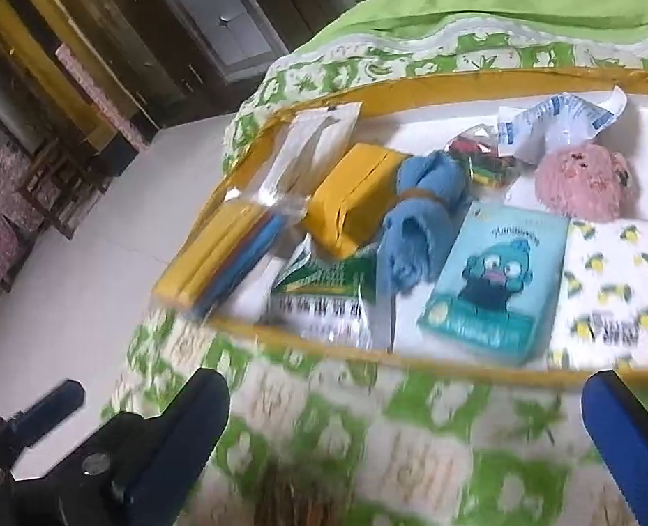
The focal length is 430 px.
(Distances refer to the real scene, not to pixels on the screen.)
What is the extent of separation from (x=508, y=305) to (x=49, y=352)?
214.2 cm

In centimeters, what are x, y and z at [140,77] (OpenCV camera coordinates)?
(-112.8, -105.7, 220.1)

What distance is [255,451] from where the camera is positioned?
0.729 ft

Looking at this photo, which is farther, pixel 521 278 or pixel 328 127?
pixel 328 127

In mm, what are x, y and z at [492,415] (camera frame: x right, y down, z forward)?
(70, 66, 165)

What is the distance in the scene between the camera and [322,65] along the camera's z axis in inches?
15.15

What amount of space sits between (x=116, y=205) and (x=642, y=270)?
2.43 metres

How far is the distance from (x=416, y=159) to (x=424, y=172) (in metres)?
0.01

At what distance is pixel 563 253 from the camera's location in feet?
0.56

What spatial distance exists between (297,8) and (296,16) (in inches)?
1.35

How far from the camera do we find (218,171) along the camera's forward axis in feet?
5.40

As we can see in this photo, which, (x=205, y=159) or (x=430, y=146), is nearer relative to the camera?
(x=430, y=146)

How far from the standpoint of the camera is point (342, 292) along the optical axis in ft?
0.73

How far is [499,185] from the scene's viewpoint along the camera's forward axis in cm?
22.8

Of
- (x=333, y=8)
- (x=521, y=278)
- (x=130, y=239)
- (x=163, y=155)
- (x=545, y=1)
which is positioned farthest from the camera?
(x=163, y=155)

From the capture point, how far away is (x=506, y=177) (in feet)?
0.74

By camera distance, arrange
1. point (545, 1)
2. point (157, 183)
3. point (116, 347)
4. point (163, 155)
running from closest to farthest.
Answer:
point (545, 1)
point (116, 347)
point (157, 183)
point (163, 155)

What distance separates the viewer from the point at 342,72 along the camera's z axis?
14.85 inches

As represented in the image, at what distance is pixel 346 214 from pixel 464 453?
0.14 meters

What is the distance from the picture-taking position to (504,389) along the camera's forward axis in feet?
0.55

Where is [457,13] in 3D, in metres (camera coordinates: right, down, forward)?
(0.101, -0.205, 0.295)

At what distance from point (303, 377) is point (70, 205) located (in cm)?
305.4
